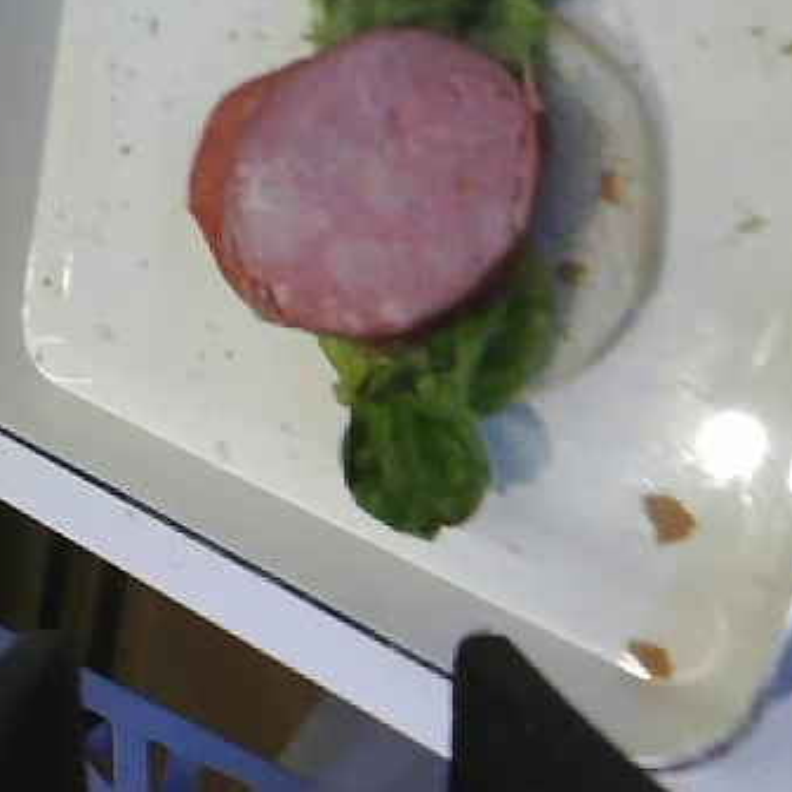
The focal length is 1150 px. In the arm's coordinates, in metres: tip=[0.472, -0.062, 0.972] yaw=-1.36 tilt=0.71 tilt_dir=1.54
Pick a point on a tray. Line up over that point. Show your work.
Tray: pixel (783, 29)
Going straight down, the gripper lands at: (263, 640)
Gap right in the image: about 0.002 m
Gap up in the image: about 0.072 m
Image right, in the arm's axes = (cos(yaw), sin(yaw)) = (cos(-1.36), sin(-1.36)) = (0.209, -0.978)
Image up, in the arm's axes = (-sin(yaw), cos(yaw)) = (0.978, 0.209)
Move = gap right * image right + gap up * image up = 0.002 * (0.209, -0.978) + 0.072 * (0.978, 0.209) = (0.071, 0.013) m
Goal = tip + move = (0.472, -0.062) + (0.071, 0.013) = (0.543, -0.049) m
Distance to move = sqrt(0.071^2 + 0.013^2) = 0.072 m
Lined up to begin with (within 0.02 m)? 0.072 >= 0.02, so no
